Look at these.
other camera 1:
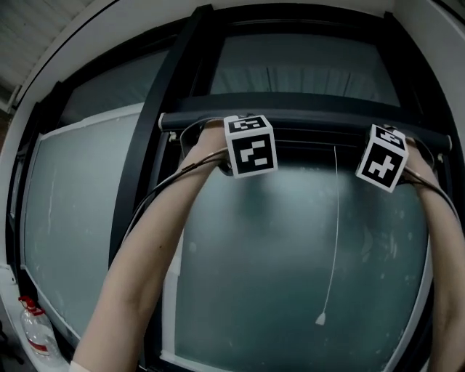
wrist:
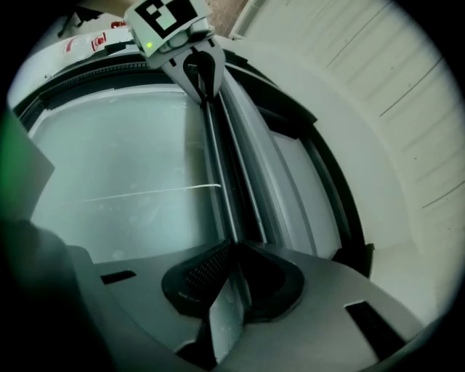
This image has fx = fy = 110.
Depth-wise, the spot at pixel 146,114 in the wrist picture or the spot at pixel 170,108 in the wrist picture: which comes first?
The closer one is the spot at pixel 146,114 in the wrist picture.

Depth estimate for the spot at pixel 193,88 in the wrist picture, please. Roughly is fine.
Approximately 6 in.

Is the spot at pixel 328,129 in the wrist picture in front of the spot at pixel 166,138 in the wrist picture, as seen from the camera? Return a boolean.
false

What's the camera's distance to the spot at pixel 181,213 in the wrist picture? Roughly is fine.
It's 6 in away.

